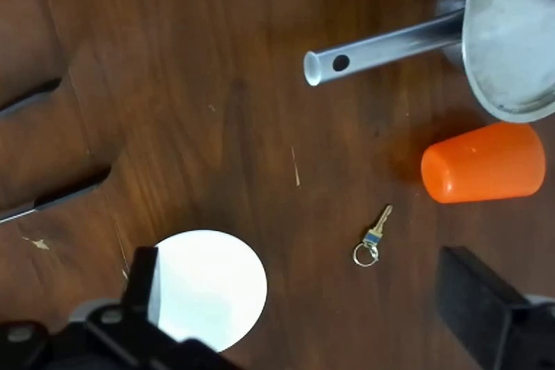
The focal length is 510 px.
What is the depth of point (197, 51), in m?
0.434
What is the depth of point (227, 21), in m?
0.431
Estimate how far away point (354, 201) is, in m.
0.520
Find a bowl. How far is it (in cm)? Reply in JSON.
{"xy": [214, 287], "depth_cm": 50.9}
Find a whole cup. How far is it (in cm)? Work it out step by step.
Pixel: (484, 163)
Edges: (479, 129), (487, 200)
Apparent span = √((487 - 479)² + (200 - 129)²) = 71 px
True span ≈ 6.7 cm
Distance = focal length · true span / apparent span = 510 · 6.7 / 71 = 48.1 cm
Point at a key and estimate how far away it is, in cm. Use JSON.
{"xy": [372, 237], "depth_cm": 53.5}
